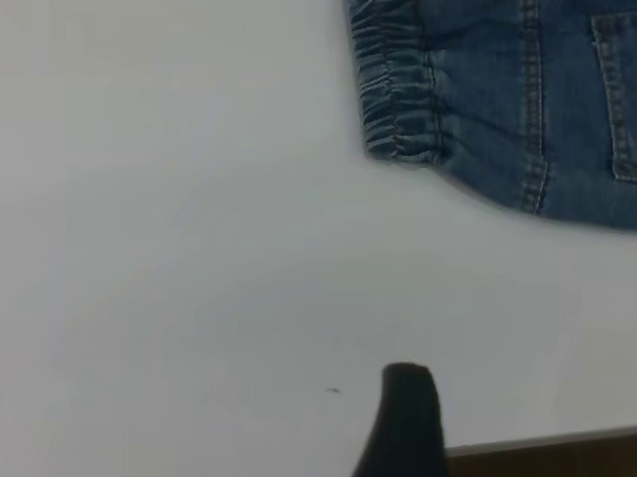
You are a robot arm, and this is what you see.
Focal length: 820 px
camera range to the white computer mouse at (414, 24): Not visible.
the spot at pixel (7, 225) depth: 0.460 m.
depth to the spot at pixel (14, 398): 0.408 m.
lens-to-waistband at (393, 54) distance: 0.481 m.
